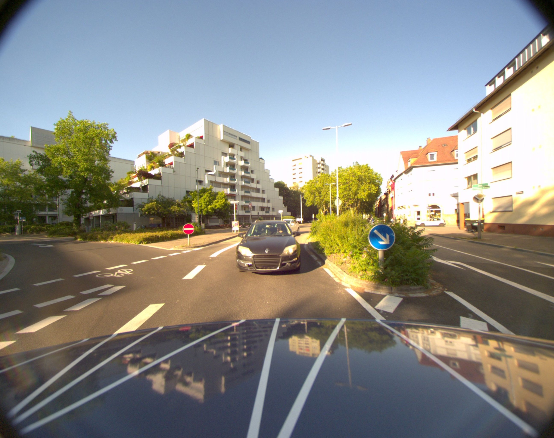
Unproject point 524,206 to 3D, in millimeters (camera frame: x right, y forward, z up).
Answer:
(18637, 14738, 1110)

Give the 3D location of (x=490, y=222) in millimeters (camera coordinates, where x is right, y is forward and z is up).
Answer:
(19905, 18260, -145)

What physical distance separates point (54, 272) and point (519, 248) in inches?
809

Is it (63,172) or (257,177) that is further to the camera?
(257,177)

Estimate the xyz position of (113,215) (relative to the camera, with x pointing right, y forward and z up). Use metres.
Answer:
(-31.72, 37.54, 1.12)

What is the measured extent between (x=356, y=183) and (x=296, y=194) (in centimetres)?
3698

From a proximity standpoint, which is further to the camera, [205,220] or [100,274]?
[205,220]

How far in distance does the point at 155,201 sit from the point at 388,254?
121ft

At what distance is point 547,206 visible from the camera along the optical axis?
13.0 metres

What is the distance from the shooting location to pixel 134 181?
42.2 meters

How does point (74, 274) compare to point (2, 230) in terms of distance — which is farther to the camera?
point (2, 230)

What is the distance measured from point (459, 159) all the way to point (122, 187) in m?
54.4

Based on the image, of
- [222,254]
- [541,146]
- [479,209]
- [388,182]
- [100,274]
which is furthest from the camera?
[388,182]

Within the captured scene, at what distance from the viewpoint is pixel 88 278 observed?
587 centimetres

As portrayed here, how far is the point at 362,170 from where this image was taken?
43.2 m

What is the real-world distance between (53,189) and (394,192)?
69.4 meters

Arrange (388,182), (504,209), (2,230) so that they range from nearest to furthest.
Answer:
1. (504,209)
2. (2,230)
3. (388,182)

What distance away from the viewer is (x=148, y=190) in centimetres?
3700

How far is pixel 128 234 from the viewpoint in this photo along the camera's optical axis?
16.6 m

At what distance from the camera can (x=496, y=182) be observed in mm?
17399

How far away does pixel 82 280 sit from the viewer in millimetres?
5645

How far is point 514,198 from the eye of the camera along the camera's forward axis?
51.2ft

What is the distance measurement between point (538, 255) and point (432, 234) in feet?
37.7
